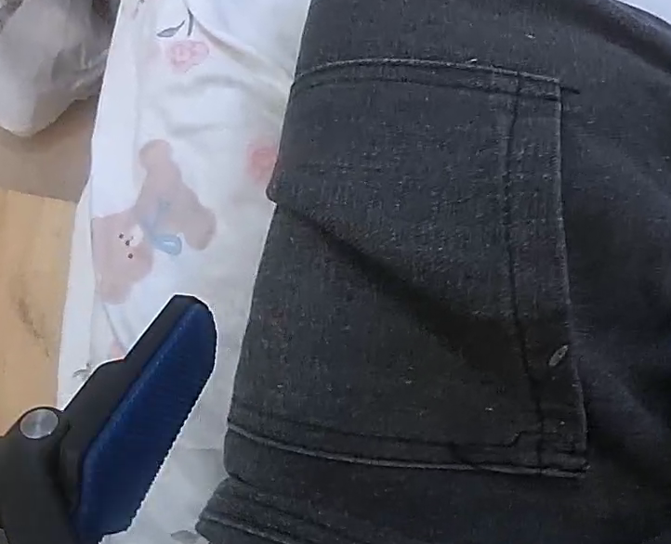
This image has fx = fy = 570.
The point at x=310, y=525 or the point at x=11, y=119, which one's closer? the point at x=310, y=525
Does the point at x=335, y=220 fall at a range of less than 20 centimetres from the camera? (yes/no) Yes
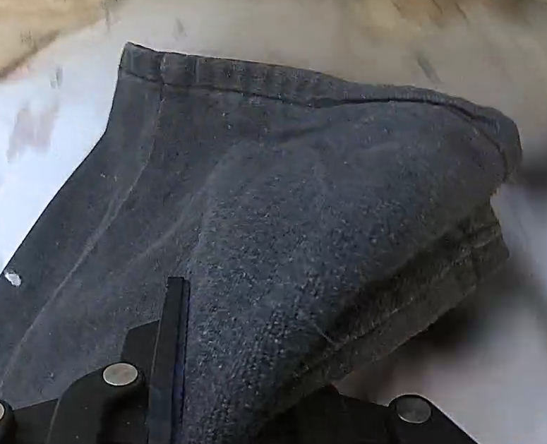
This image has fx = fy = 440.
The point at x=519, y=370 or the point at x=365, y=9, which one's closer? the point at x=519, y=370
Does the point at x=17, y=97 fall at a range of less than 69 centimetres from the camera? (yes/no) Yes
